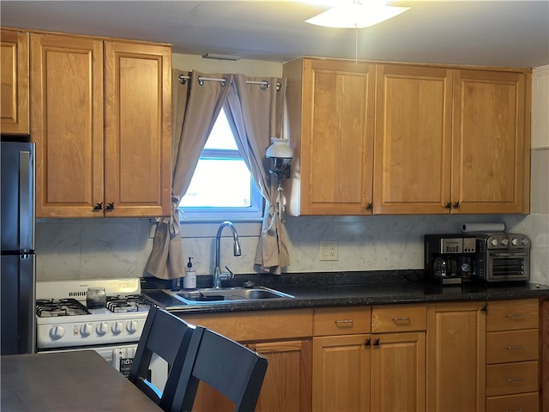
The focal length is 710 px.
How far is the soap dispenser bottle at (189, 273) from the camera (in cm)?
393.2
